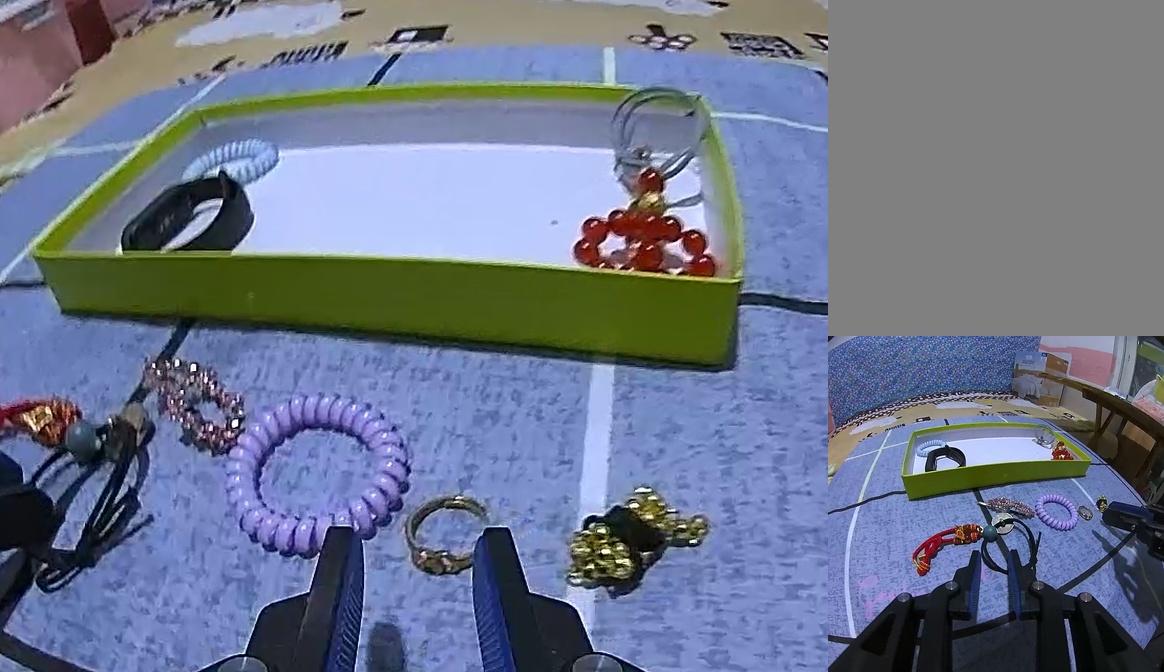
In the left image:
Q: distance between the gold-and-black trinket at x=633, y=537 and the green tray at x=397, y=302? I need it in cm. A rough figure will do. around 10 cm
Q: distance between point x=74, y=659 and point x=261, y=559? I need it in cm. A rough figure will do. around 6 cm
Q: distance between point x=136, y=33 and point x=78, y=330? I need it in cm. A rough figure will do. around 118 cm
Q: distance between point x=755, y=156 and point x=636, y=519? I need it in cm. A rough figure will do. around 23 cm
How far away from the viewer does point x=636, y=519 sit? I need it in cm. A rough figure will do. around 14 cm
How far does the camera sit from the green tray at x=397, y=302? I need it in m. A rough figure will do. around 0.21 m
